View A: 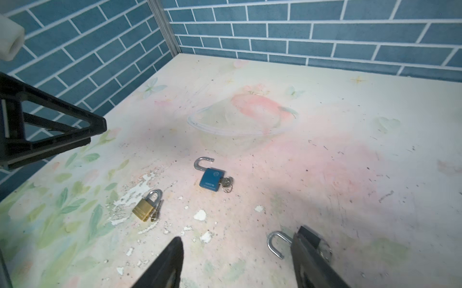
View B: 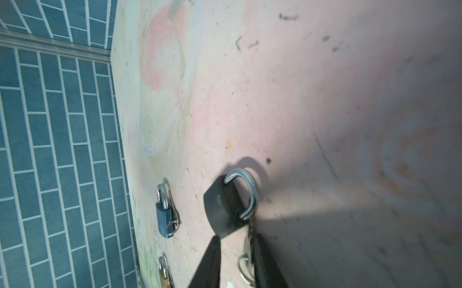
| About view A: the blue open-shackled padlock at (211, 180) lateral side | Left. |
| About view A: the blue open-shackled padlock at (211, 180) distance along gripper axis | 18 cm. |
